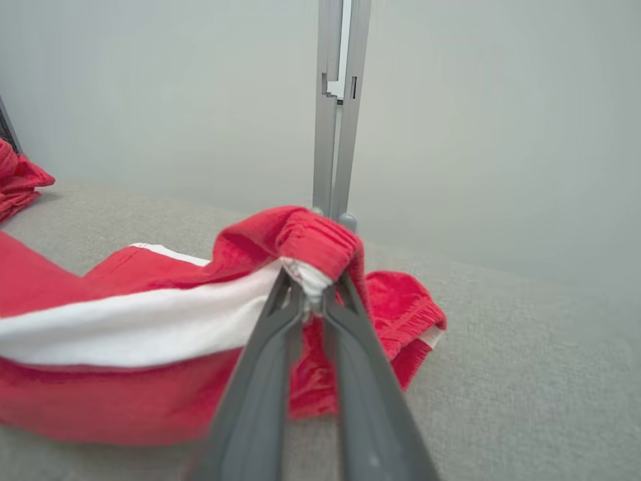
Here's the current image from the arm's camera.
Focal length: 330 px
- depth to the spot at x=173, y=151: 75.0 cm
- distance from the spot at x=301, y=169 to the spot at x=313, y=48: 21.7 cm
- distance camera to the spot at x=313, y=48: 55.0 cm
- the spot at x=538, y=372 observed depth: 24.3 cm
- farther from viewpoint the spot at x=407, y=154 vs the spot at x=125, y=93: The spot at x=125, y=93
- the spot at x=301, y=169 depth (from camera): 67.1 cm
- the spot at x=97, y=21 depth estimate: 64.3 cm
- line length the spot at x=125, y=93 to the spot at x=173, y=151: 16.4 cm
